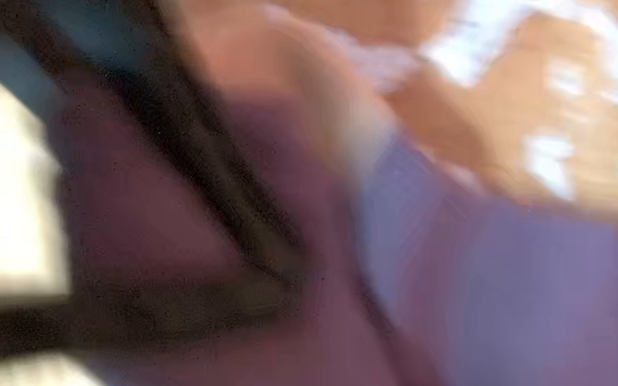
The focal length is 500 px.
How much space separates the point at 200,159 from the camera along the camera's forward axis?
0.266ft

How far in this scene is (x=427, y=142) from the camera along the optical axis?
0.119 metres

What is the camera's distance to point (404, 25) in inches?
4.71

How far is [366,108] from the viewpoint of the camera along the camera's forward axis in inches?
4.63

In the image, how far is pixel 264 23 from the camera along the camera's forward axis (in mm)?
126

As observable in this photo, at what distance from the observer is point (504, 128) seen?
11.5cm

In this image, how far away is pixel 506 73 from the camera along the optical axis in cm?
11.5

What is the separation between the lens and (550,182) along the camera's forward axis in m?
0.113

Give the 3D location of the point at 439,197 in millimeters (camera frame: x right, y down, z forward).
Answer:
(30, 1, 112)

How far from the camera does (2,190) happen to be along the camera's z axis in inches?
5.59

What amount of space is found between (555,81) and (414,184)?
40 millimetres

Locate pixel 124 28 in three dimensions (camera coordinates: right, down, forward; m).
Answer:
(-0.024, -0.021, 0.073)

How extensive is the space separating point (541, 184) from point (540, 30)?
0.108ft

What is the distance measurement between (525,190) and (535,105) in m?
0.018

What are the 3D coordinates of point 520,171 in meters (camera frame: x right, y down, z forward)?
(0.050, -0.005, 0.114)
